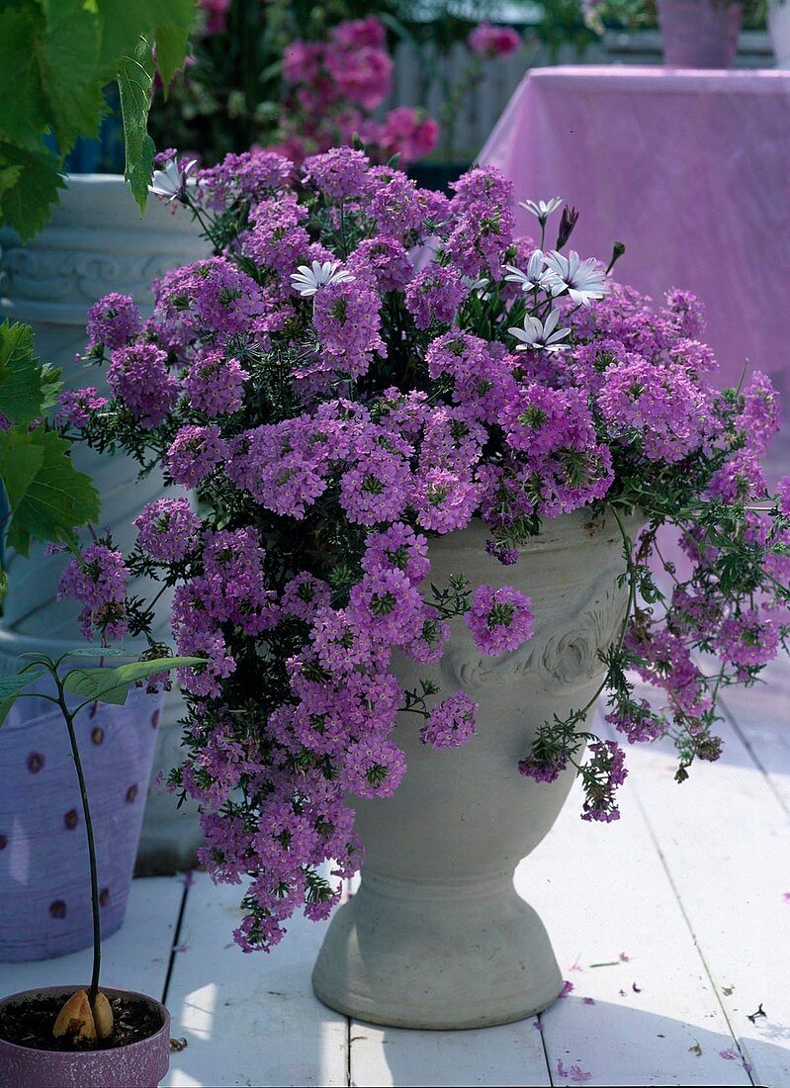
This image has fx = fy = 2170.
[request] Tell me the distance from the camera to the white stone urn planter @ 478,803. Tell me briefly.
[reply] Close to 1.66 m.
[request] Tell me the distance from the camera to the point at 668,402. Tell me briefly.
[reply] Close to 1.52 m.
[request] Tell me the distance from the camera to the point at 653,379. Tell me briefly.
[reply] Close to 1.52 m.
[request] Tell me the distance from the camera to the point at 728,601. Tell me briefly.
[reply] Close to 1.70 m.
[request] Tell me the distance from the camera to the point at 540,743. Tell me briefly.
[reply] Close to 1.62 m.
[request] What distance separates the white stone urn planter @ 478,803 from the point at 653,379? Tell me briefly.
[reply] 0.36 m or so.
